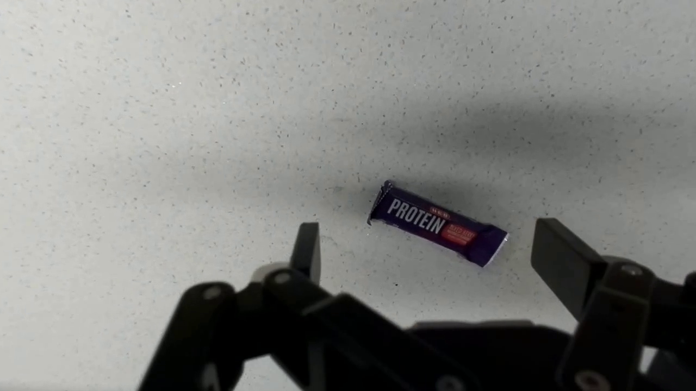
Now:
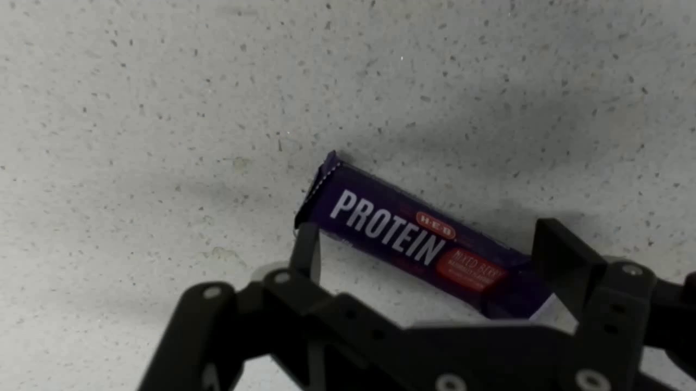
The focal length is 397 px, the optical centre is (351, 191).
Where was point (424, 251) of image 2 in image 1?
[435, 226]
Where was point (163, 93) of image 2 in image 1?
[300, 158]
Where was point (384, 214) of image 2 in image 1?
[414, 209]
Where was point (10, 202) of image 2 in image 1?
[206, 220]
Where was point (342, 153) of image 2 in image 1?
[390, 181]
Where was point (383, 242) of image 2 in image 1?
[414, 223]
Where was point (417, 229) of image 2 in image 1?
[431, 215]
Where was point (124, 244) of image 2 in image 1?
[268, 238]
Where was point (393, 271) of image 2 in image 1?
[418, 241]
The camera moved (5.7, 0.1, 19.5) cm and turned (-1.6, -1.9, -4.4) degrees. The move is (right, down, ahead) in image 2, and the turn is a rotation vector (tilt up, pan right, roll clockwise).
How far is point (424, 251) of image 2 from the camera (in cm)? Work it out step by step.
In image 1: (435, 226)
Lens distortion: small
With the camera's turn undone = (435, 226) rotated by (1.6, 1.9, 4.4) degrees = (446, 222)
Parallax in y = 222 - 251 = -29 px
Pixels from centre = 222 - 191 = 31 px
Depth = (focal length * move down - pixels from centre * move ahead) / parallax = (397 * 0.1 - 31 * 19.5) / (-29) = (39.7 - 604.5) / (-29) = -564.8 / (-29) = 19.5 cm
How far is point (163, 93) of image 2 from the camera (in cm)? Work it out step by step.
In image 1: (300, 158)
Lens distortion: small
With the camera's turn undone = (300, 158) rotated by (1.6, 1.9, 4.4) degrees = (316, 144)
Parallax in x = 316 - 163 = 153 px
Pixels from centre = 316 - 351 = -35 px
Depth = (focal length * move right - pixels from centre * move ahead) / parallax = (397 * 5.7 - (-35) * 19.5) / 153 = (2262.9 - (-682.5)) / 153 = 2945.4 / 153 = 19.3 cm
